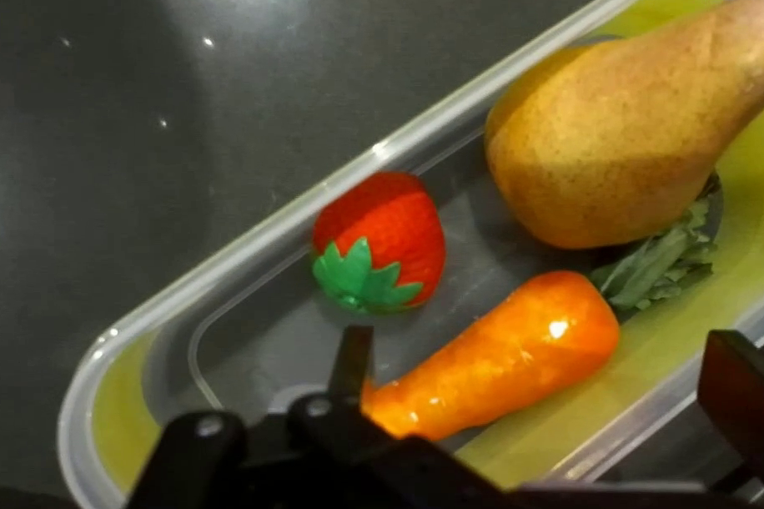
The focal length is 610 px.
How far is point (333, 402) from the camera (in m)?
0.117
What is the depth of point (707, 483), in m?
0.271
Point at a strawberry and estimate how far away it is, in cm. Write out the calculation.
Pixel: (391, 224)
Edge pixels: (312, 243), (444, 243)
Size in the image = 444 - 312 = 132 px
True size ≈ 4.1 cm
Distance = focal length · true size / size in the image = 610 · 4.1 / 132 = 18.9 cm
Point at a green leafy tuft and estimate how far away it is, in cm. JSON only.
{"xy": [658, 265], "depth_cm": 21.9}
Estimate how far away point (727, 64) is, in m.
0.143
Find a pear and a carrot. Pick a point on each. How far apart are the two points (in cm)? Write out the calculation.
Pear: pixel (628, 136), depth ≈ 16.0 cm
Carrot: pixel (510, 354), depth ≈ 19.7 cm
Difference across the image ≈ 6.6 cm
Depth difference = 19.7 - 16.0 = 3.7 cm
Distance = √(difference across the image² + depth difference²) = √(6.6² + 3.7²) = 7.6 cm
